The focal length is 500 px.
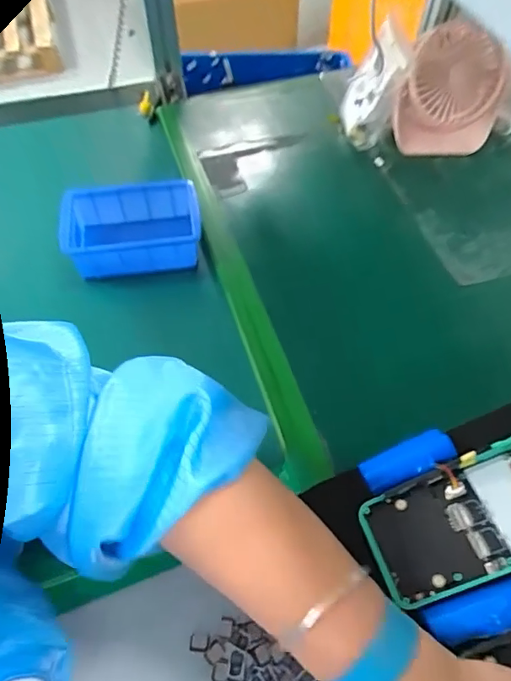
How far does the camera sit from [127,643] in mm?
365

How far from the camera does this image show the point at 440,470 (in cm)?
35.4

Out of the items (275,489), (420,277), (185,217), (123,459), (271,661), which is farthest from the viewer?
(420,277)

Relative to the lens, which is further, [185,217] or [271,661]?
[185,217]

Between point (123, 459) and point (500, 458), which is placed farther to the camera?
point (500, 458)

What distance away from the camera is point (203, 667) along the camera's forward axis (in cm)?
36.0

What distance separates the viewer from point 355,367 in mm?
759

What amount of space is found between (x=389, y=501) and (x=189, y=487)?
0.176 metres

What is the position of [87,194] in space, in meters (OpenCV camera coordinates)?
(-0.190, -0.165, 0.569)

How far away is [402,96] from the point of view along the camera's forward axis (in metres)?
0.589

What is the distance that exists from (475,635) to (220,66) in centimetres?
113.0

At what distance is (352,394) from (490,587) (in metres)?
0.470

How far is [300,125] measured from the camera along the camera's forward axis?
0.714 meters

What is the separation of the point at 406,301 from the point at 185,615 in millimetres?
496

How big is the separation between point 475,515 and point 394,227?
0.431 meters

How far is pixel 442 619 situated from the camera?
0.979 ft

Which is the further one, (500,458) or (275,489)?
(500,458)

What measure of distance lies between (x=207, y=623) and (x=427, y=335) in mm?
497

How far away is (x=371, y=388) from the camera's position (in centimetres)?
76.3

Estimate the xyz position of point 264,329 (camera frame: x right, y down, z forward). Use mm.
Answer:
(9, -12, 516)

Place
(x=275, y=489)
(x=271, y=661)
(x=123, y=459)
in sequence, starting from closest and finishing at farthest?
(x=123, y=459) < (x=275, y=489) < (x=271, y=661)

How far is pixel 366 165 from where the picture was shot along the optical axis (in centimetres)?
65.9

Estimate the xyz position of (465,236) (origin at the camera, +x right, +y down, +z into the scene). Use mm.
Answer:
(245, -122, 589)
